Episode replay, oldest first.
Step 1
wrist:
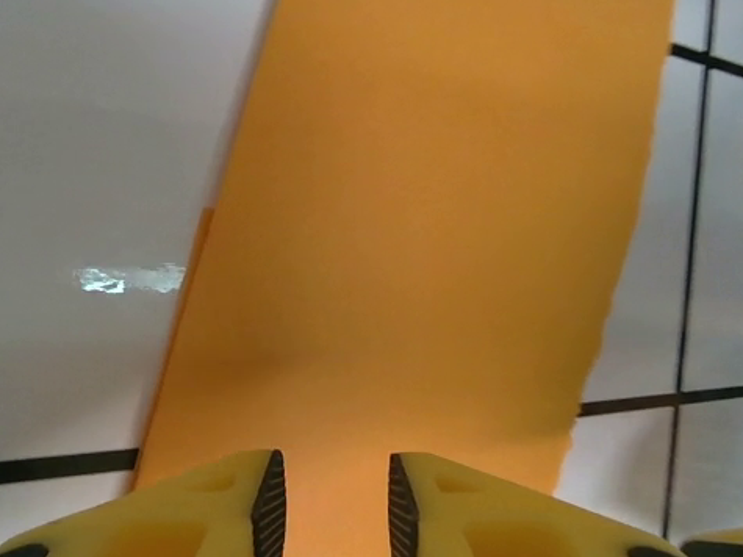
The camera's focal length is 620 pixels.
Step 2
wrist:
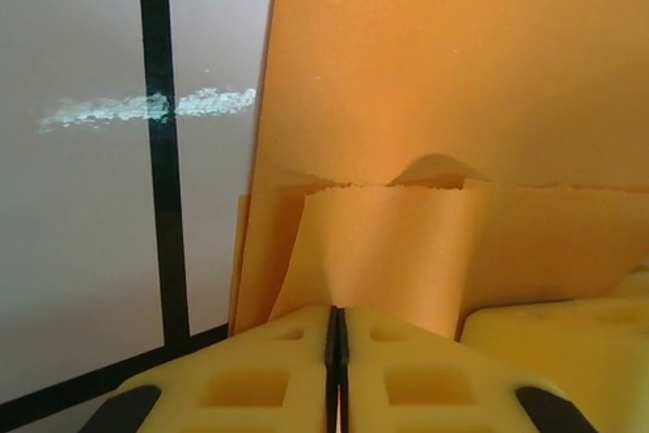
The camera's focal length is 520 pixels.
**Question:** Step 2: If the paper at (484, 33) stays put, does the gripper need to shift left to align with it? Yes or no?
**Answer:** No.

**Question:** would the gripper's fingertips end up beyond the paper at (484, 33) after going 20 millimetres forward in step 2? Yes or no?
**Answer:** No.

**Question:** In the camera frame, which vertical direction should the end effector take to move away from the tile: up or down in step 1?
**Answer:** Down.

